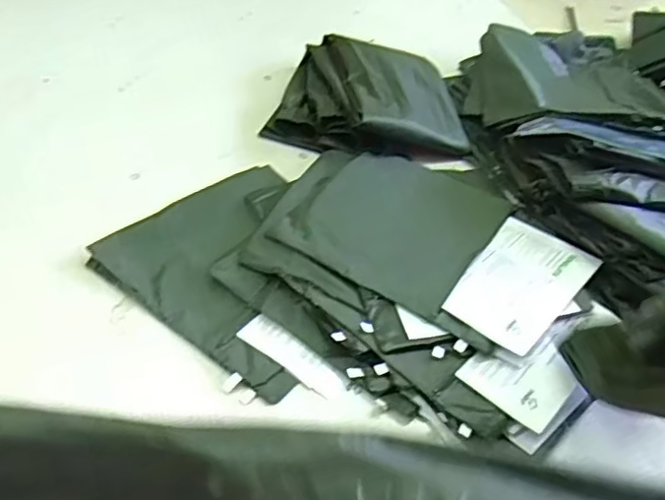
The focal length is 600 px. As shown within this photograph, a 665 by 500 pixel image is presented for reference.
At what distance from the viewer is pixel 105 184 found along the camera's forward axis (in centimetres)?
82.5

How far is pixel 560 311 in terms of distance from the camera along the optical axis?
0.685 m

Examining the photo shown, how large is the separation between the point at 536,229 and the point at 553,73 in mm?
444

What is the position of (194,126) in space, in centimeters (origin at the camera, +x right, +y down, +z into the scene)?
(-21.6, -19.3, 93.0)

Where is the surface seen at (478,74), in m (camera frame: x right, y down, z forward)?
(0.259, -0.311, 1.055)

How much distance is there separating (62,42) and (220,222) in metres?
0.572

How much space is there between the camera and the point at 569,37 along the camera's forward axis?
44.64 inches

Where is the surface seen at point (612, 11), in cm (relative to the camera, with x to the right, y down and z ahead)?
(62.4, -53.2, 132.7)

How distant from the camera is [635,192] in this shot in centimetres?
75.6

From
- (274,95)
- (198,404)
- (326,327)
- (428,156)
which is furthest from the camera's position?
(274,95)

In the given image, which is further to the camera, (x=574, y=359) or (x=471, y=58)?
(x=471, y=58)

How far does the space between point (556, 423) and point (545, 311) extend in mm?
132

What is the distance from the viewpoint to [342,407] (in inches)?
23.99

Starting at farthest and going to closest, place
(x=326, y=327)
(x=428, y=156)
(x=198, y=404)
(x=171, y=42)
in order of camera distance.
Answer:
(x=171, y=42) → (x=428, y=156) → (x=326, y=327) → (x=198, y=404)

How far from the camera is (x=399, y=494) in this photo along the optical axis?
0.165m

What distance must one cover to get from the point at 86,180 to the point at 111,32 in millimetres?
445

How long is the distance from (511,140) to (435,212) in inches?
7.78

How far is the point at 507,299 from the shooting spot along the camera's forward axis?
683 mm

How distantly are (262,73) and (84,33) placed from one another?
34.4 cm

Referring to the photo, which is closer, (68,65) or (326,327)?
(326,327)

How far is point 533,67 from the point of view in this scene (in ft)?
3.533

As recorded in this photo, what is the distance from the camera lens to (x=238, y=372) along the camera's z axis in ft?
2.039

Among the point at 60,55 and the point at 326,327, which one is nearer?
the point at 326,327
